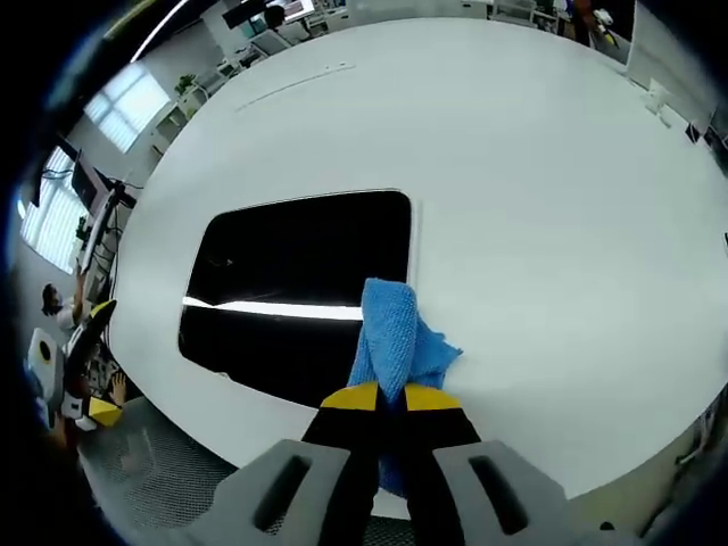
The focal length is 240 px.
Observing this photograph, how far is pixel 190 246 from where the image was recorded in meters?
0.228

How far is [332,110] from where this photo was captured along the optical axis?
10.00 inches

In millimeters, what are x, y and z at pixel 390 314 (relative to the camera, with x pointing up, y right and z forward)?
(-18, 7, 113)

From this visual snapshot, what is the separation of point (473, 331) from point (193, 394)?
0.251m

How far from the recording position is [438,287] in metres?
0.147

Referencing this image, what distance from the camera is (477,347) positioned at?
13.1 centimetres

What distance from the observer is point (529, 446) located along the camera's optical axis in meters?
0.099

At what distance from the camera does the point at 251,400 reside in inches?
5.83

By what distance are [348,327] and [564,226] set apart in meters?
0.177

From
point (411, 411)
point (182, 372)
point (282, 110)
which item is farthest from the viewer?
point (282, 110)

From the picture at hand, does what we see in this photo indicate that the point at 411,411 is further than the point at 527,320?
No

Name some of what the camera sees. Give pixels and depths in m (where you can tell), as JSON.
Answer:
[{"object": "mirror", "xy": [298, 286]}, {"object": "cloth", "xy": [393, 334], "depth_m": 0.107}]

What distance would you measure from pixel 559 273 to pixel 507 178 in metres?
0.088

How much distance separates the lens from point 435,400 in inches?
3.29

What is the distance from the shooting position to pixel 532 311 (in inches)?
5.09

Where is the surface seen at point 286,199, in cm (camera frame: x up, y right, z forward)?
(7.1, -8.4, 20.4)

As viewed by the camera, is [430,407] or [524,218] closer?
[430,407]

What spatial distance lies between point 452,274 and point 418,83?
0.914 ft
